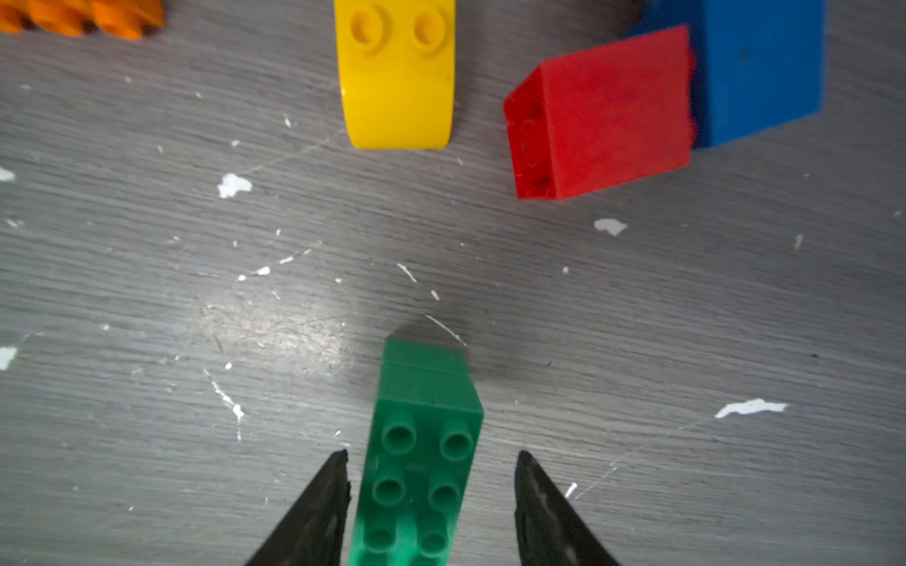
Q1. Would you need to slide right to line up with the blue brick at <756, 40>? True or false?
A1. true

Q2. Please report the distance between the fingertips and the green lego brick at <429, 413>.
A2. About 1.8 cm.

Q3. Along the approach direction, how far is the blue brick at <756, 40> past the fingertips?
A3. 3.4 cm more.

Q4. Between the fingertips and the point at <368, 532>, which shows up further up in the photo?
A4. The fingertips are further up in the photo.

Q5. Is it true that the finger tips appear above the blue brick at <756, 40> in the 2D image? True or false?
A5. False.

